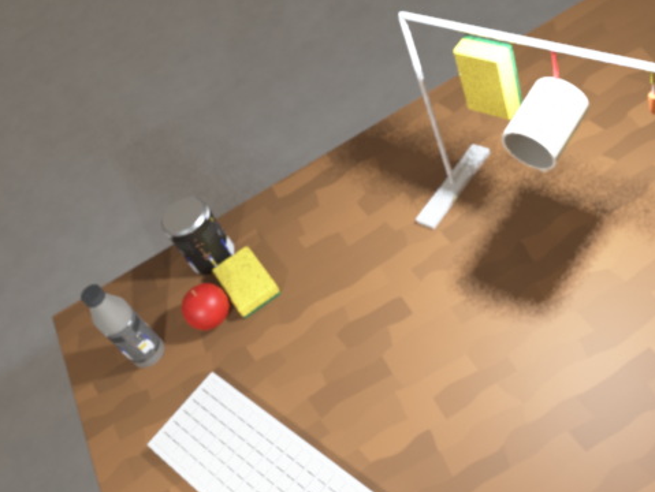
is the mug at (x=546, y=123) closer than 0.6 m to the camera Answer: No.
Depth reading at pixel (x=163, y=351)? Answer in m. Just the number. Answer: 1.213
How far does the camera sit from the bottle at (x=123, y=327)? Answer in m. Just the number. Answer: 1.133
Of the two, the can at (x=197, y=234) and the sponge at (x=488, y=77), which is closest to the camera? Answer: sponge
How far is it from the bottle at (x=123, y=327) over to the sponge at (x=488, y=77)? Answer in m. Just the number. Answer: 0.596
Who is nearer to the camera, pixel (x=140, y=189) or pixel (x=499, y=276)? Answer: pixel (x=499, y=276)
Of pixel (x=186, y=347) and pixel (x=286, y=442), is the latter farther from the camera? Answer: No.
